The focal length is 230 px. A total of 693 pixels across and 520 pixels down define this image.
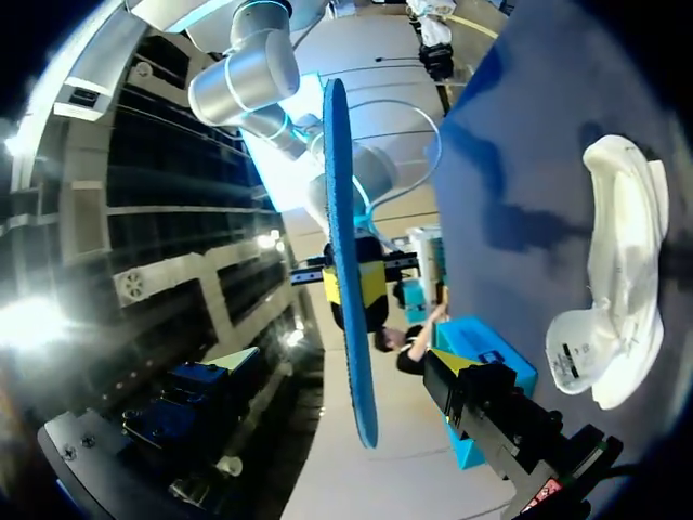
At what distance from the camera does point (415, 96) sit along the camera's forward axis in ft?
5.651

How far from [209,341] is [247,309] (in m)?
1.413

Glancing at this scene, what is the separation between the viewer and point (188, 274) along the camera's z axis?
378.1 centimetres

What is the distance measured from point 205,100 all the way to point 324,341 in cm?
284.7

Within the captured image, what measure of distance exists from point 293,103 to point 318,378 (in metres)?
6.451

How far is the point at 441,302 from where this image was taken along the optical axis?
182.7cm

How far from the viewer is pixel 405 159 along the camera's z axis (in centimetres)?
193.9

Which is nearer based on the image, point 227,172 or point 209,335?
point 209,335

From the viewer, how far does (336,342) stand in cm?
278.0

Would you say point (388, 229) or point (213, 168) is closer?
point (388, 229)

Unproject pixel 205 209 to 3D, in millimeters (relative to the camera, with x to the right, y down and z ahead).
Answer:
(-3092, -1240, 4307)

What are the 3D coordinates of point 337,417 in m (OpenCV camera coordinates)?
(-0.078, 1.629, 2.068)

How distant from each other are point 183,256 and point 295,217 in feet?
10.201

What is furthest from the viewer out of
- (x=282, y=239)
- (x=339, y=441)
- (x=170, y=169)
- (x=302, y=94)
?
(x=282, y=239)

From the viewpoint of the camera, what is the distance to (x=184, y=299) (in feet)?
11.859

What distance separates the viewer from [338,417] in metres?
2.065

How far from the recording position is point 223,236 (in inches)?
189.11

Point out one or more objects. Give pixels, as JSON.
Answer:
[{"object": "shoe", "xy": [617, 272]}]
